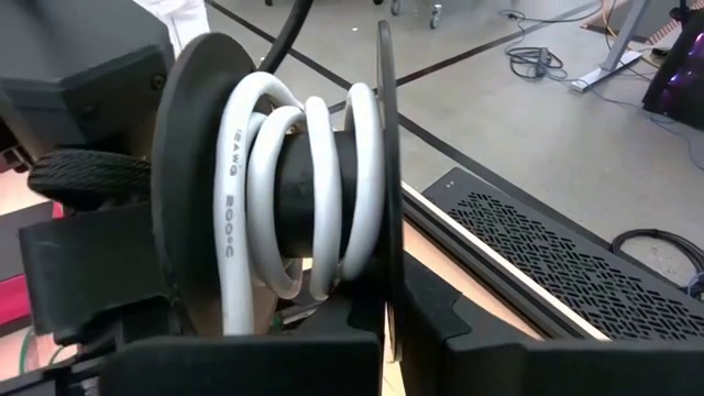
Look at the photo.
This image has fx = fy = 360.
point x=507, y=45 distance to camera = 247.4 cm.
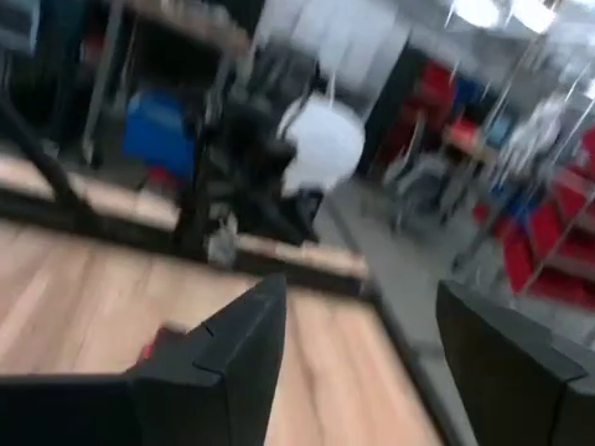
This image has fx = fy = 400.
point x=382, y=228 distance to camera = 363.2 cm.
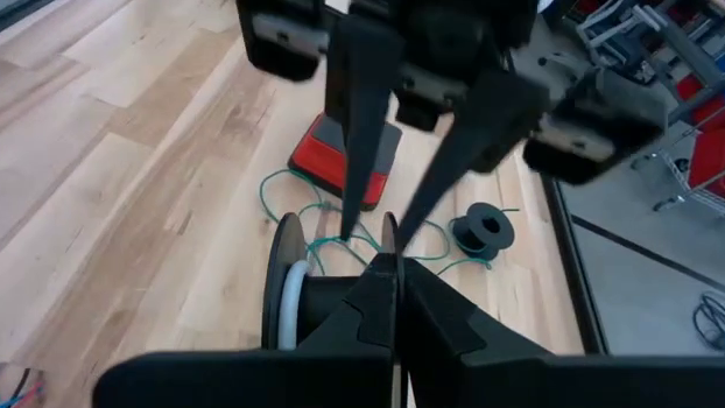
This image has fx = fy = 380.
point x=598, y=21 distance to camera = 301.1 cm.
